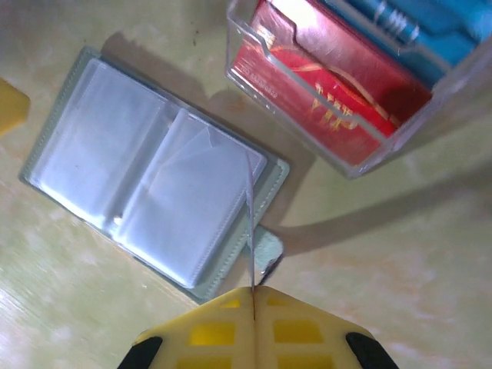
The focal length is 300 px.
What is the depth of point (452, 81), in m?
0.12
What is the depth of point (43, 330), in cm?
21.2
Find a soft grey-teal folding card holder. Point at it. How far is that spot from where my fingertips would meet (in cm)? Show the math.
Where the fingertips would meet: at (253, 302), depth ≈ 9.3 cm
Soft grey-teal folding card holder: at (125, 155), depth ≈ 19.1 cm
Forward = object depth − fingertip depth = 19.1 − 9.3 = 9.8 cm
Right of the fingertips ≈ -8.0 cm
Down from the fingertips ≈ -5.5 cm
Total distance = √(forward² + right² + down²) = √(9.8² + (-8.0)² + (-5.5)²) = 13.8 cm
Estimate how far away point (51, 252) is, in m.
0.21
